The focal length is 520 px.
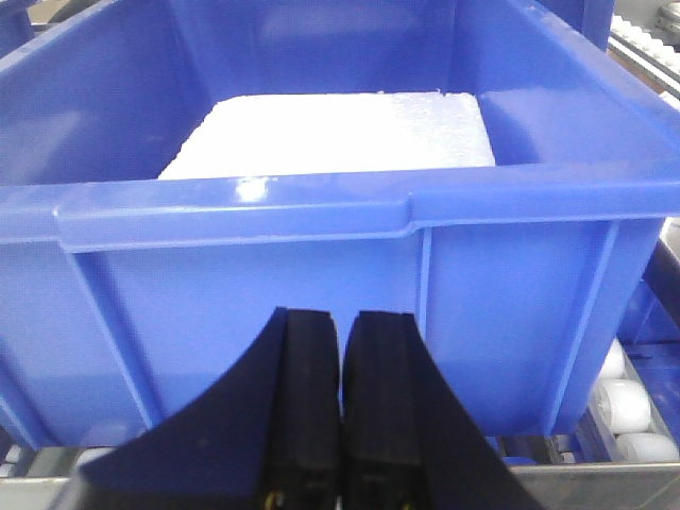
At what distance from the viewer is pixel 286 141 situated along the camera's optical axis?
42.3cm

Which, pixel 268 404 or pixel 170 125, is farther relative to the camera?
pixel 170 125

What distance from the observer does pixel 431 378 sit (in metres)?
0.095

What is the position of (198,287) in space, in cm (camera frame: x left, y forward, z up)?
(5.3, 21.5, -2.3)

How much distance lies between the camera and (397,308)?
22.6cm

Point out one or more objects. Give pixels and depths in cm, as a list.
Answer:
- blue crate [320,235]: 17.7 cm
- white foam block [330,132]: 43.5 cm

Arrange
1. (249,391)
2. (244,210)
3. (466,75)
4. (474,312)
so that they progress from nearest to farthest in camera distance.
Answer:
(249,391) → (244,210) → (474,312) → (466,75)

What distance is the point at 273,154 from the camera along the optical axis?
0.403 metres

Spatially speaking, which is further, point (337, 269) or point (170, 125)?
point (170, 125)

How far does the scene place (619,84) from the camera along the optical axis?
0.778ft

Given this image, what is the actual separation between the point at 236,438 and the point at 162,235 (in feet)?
0.385

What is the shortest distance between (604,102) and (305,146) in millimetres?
224

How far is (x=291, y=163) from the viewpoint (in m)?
0.388

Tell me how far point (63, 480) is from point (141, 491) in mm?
253

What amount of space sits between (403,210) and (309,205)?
3.1 cm

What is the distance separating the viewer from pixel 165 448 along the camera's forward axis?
0.231 feet

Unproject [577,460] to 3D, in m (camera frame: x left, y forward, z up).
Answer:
(-0.127, 0.268, -0.117)

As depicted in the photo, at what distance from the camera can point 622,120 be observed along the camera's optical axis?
0.740ft
